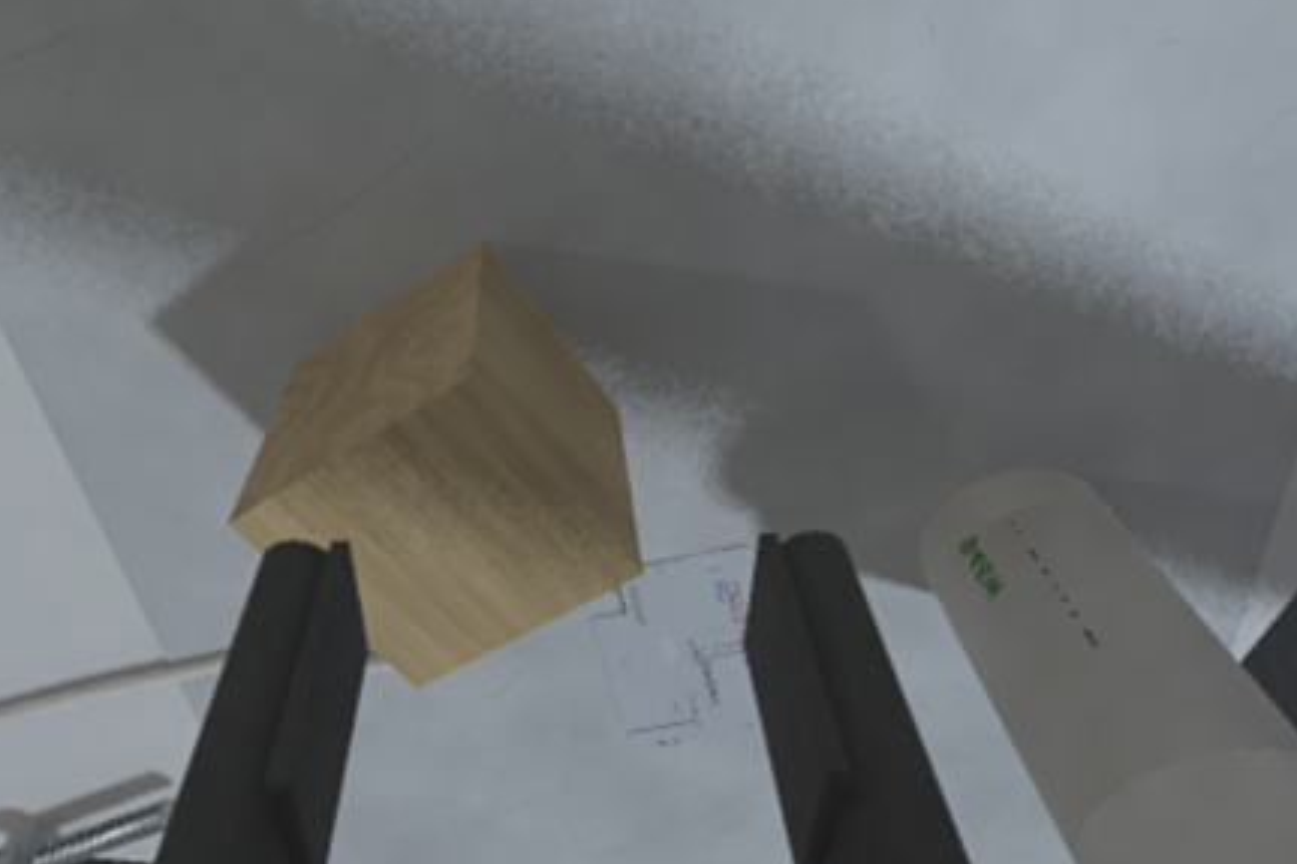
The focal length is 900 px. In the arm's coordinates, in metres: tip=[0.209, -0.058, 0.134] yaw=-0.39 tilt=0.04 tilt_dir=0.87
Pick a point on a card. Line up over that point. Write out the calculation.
Card: pixel (681, 648)
Spot straight below the gripper: (541, 194)
Gap right in the picture ≈ 0.043 m
Gap up in the picture ≈ -0.157 m
Picture right, in the arm's axes = (cos(yaw), sin(yaw)) = (cos(-0.39), sin(-0.39)) = (0.925, -0.380)
Picture up, in the arm's axes = (-sin(yaw), cos(yaw)) = (0.380, 0.925)
Move = gap right * picture right + gap up * picture up = 0.043 * (0.925, -0.380) + (-0.157) * (0.380, 0.925) = (-0.020, -0.162) m
New position = tip + move = (0.209, -0.058) + (-0.020, -0.162) = (0.189, -0.220) m
Length of the move = sqrt((-0.020)^2 + (-0.162)^2) = 0.163 m
Lined up before the move (within 0.02 m)? 0.163 >= 0.02, so no
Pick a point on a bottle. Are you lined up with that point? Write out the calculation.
Bottle: pixel (1120, 696)
Spot straight below the gripper: (541, 194)
Gap right in the picture ≈ 0.125 m
Gap up in the picture ≈ -0.090 m
Picture right, in the arm's axes = (cos(yaw), sin(yaw)) = (cos(-0.39), sin(-0.39)) = (0.925, -0.380)
Picture up, in the arm's axes = (-sin(yaw), cos(yaw)) = (0.380, 0.925)
Move = gap right * picture right + gap up * picture up = 0.125 * (0.925, -0.380) + (-0.090) * (0.380, 0.925) = (0.081, -0.131) m
New position = tip + move = (0.209, -0.058) + (0.081, -0.131) = (0.290, -0.189) m
Length of the move = sqrt(0.081^2 + (-0.131)^2) = 0.154 m
Lined up (within 0.02 m)? 0.154 >= 0.02, so no
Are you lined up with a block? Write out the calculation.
Block: pixel (449, 471)
Spot straight below the gripper: (541, 194)
Gap right in the picture ≈ -0.019 m
Gap up in the picture ≈ -0.034 m
Picture right, in the arm's axes = (cos(yaw), sin(yaw)) = (cos(-0.39), sin(-0.39)) = (0.925, -0.380)
Picture up, in the arm's axes = (-sin(yaw), cos(yaw)) = (0.380, 0.925)
Move = gap right * picture right + gap up * picture up = -0.019 * (0.925, -0.380) + (-0.034) * (0.380, 0.925) = (-0.030, -0.024) m
New position = tip + move = (0.209, -0.058) + (-0.030, -0.024) = (0.179, -0.082) m
Length of the move = sqrt((-0.030)^2 + (-0.024)^2) = 0.038 m
Lined up (within 0.02 m)? 0.038 >= 0.02, so no
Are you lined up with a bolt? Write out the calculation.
Bolt: pixel (46, 853)
Spot straight below the gripper: (541, 194)
Gap right in the picture ≈ -0.177 m
Gap up in the picture ≈ -0.239 m
Picture right, in the arm's axes = (cos(yaw), sin(yaw)) = (cos(-0.39), sin(-0.39)) = (0.925, -0.380)
Picture up, in the arm's axes = (-sin(yaw), cos(yaw)) = (0.380, 0.925)
Move = gap right * picture right + gap up * picture up = -0.177 * (0.925, -0.380) + (-0.239) * (0.380, 0.925) = (-0.255, -0.154) m
New position = tip + move = (0.209, -0.058) + (-0.255, -0.154) = (-0.046, -0.212) m
Length of the move = sqrt((-0.255)^2 + (-0.154)^2) = 0.298 m
Lined up (within 0.02 m)? 0.298 >= 0.02, so no
